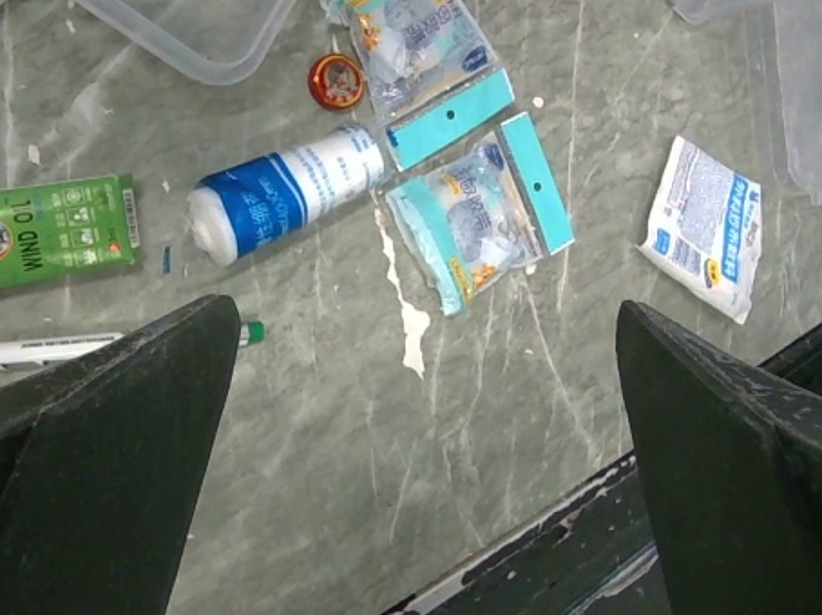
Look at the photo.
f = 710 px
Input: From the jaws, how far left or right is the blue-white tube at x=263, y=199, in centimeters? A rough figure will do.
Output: 8cm to the left, more or less.
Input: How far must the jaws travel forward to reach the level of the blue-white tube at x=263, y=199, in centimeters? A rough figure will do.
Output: About 11cm.
